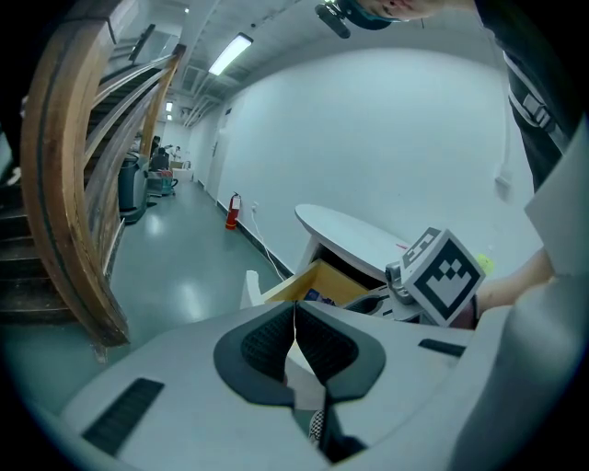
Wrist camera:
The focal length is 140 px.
Q1. As seen in the photo, which lies farther from the camera: point 175,154 or point 303,281?
A1. Point 175,154

Q2. camera to point 270,204 distance pls
A2. 1.390 metres

Q3. Estimate the camera's range to point 299,203.
A3. 1.142 metres

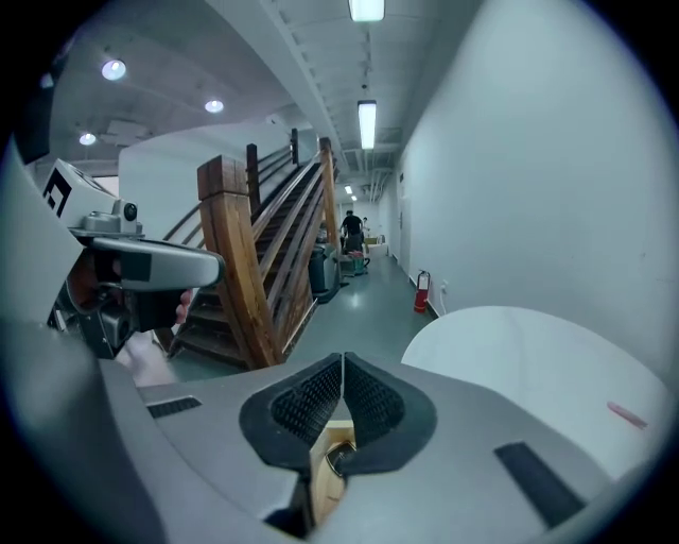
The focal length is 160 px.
Q4. As seen in the photo, which lies farther from the camera: point 353,138 or point 372,154?
A4. Point 372,154

Q5. camera to point 233,341 distance pls
A5. 1.209 metres

Q6. Estimate the camera's range to point 470,321.
A6. 0.321 metres

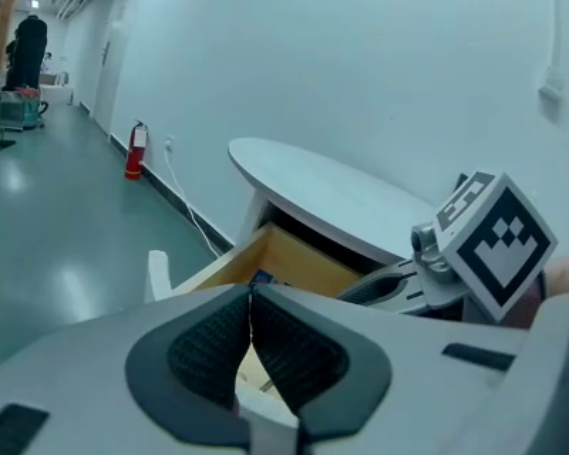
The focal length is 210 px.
Q7. As seen in the photo, which lies farther from the camera: point 60,76 or point 192,83?
A7. Point 60,76

Q8. camera to point 356,34 distance pls
A8. 0.642 metres

Q9. Estimate the camera's range to point 235,174.
A9. 1.102 metres

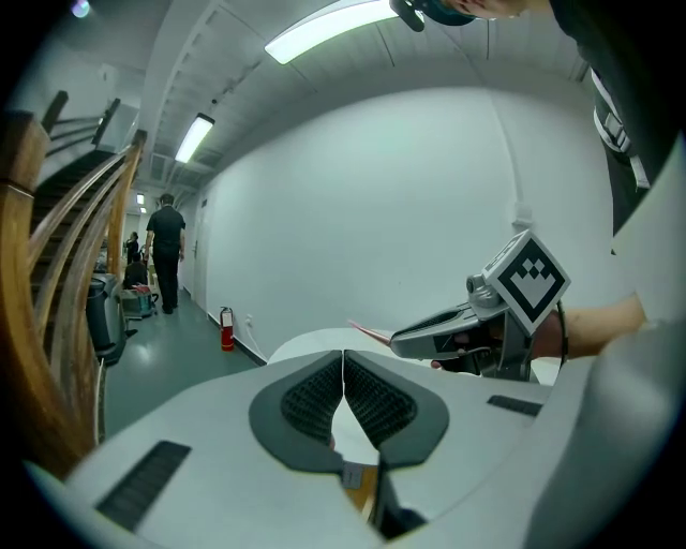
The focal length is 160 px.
Q10. As seen in the photo, which lies farther from the camera: point 367,284 or point 203,301?
A10. Point 203,301

Q11. camera to point 285,280 distance pls
A11. 1.129 metres

Q12. Estimate the camera's range to point 283,197.
A12. 1.171 metres

